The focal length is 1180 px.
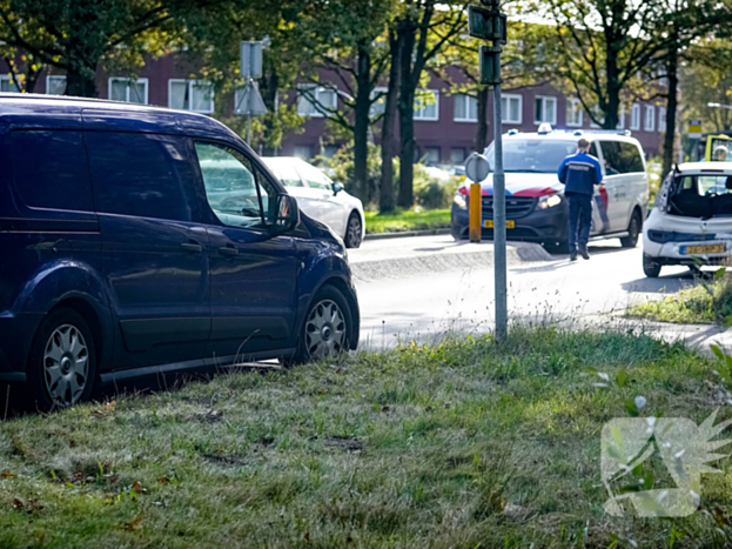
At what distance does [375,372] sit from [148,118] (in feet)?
7.37

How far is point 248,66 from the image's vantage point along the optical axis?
19.1 meters

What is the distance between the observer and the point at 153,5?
26.4 m

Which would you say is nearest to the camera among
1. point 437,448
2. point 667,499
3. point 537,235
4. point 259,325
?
point 667,499

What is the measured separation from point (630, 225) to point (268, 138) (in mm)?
20516

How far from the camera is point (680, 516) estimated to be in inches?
163

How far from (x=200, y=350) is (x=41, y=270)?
1.53 meters

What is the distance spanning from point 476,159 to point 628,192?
486 centimetres

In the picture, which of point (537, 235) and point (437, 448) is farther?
point (537, 235)

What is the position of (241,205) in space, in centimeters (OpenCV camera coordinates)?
(-87, -48, 827)

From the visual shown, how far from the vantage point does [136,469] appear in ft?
16.8

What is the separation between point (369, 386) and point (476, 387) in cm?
67

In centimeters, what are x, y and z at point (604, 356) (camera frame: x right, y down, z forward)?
(172, 59, 854)

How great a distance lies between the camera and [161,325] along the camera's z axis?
743 centimetres

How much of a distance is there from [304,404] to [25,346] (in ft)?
5.17

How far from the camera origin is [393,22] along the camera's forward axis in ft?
97.7

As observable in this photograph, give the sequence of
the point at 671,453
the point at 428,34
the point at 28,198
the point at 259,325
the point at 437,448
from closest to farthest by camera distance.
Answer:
1. the point at 671,453
2. the point at 437,448
3. the point at 28,198
4. the point at 259,325
5. the point at 428,34

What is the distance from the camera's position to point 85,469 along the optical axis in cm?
512

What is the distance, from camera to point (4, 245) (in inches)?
253

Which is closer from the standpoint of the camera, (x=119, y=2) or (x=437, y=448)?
(x=437, y=448)

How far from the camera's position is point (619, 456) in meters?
3.48

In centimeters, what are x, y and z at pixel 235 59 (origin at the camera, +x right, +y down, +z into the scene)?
(-310, -511, 2816)

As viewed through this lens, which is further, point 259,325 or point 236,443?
point 259,325
